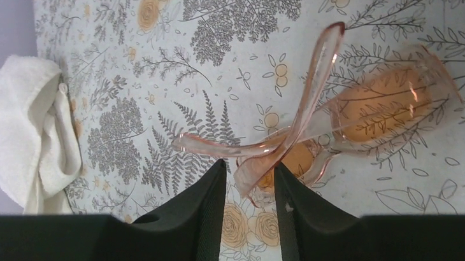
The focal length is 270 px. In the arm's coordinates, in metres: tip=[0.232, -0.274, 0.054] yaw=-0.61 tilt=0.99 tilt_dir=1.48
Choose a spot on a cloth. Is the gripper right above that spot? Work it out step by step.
Cloth: pixel (29, 135)
Where the gripper would land: (294, 156)
Gap right in the image ≈ -0.430 m
Gap up in the image ≈ -0.003 m
Image right, in the arm's axes = (cos(yaw), sin(yaw)) = (cos(-0.61), sin(-0.61)) = (0.820, -0.573)
Image up, in the arm's axes = (-sin(yaw), cos(yaw)) = (0.573, 0.820)
Move = gap right × image right + gap up × image up = -0.430 × (0.820, -0.573) + (-0.003) × (0.573, 0.820) = (-0.354, 0.244) m
New position = tip + move = (0.232, -0.274) + (-0.354, 0.244) = (-0.122, -0.030) m
Length of the move = √((-0.354)² + 0.244²) = 0.430 m
Lined up (within 0.02 m)? 0.430 ≥ 0.02, so no
